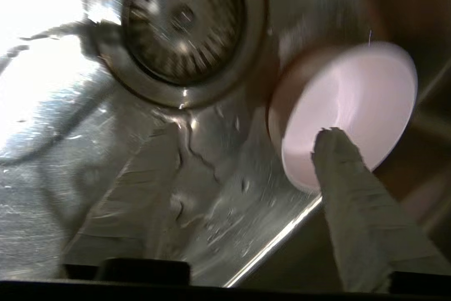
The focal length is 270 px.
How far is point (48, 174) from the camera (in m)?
0.197
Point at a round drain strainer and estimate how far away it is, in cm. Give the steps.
Location: (181, 31)
Edge pixels: (125, 42), (237, 42)
Size in pixels = 237 - 125 = 112 px
True size ≈ 7.9 cm
Depth = focal length × true size / size in pixels = 270 × 7.9 / 112 = 19.0 cm
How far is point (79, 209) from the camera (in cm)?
21.5
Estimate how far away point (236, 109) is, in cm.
22.6
